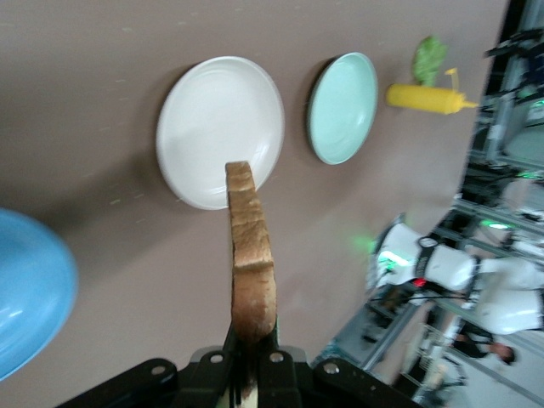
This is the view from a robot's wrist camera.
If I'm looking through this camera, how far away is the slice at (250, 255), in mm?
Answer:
It's roughly 144 mm from the lens.
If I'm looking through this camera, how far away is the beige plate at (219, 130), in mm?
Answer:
It's roughly 447 mm from the lens.
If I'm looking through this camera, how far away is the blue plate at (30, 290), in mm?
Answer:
It's roughly 342 mm from the lens.
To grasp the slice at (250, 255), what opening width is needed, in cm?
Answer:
Probably around 1.7 cm.
